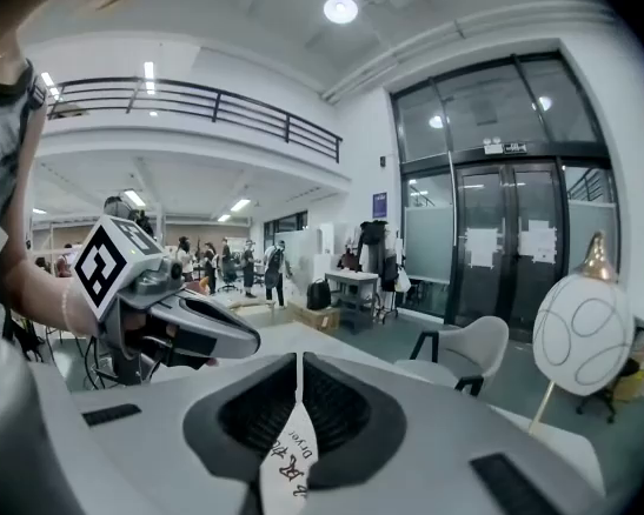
The camera depth at the point at x=418, y=198 is 2.9 m.
The estimated depth of the point at x=422, y=173 from the camera is 2.8 m.
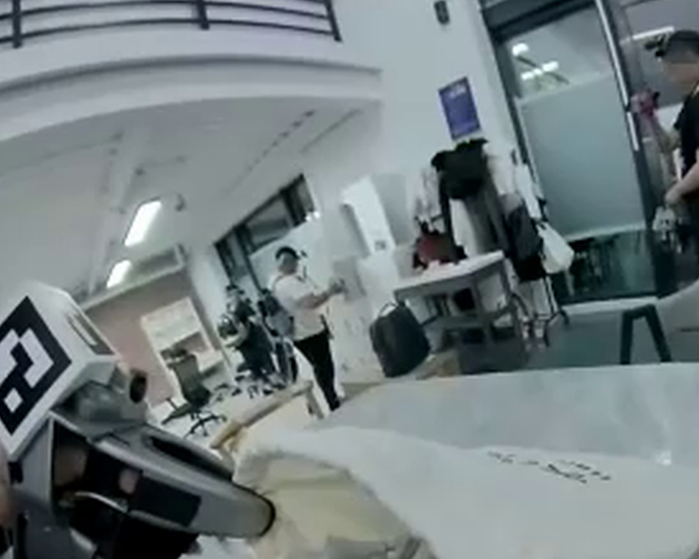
The camera depth at the point at x=613, y=335 is 2.2 m.
The estimated depth of the point at x=197, y=519 from the camera is 0.2 m.
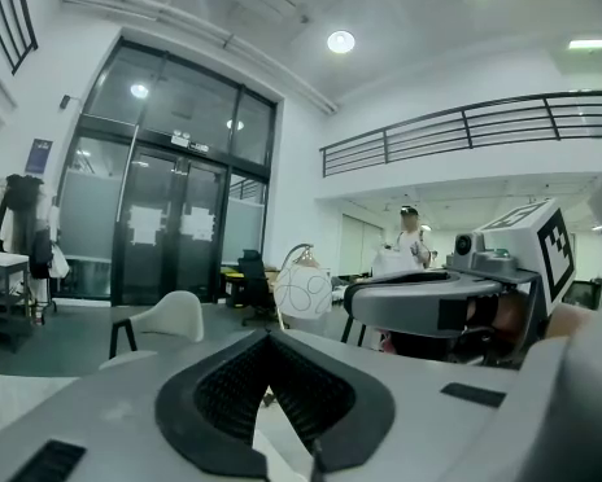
The camera depth at the point at x=118, y=184 is 2.0 m.
The estimated depth of the point at x=335, y=161 from the camera is 4.3 m.
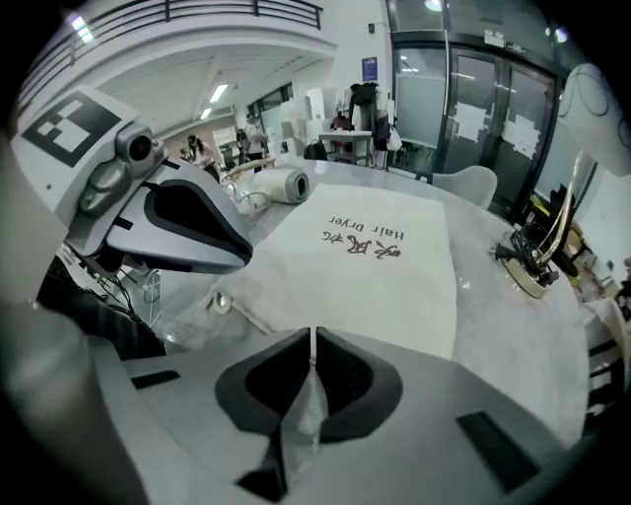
The camera depth at the point at x=377, y=219 is 0.2 m.
The estimated depth of the point at x=316, y=153 from the camera is 1.9 m.
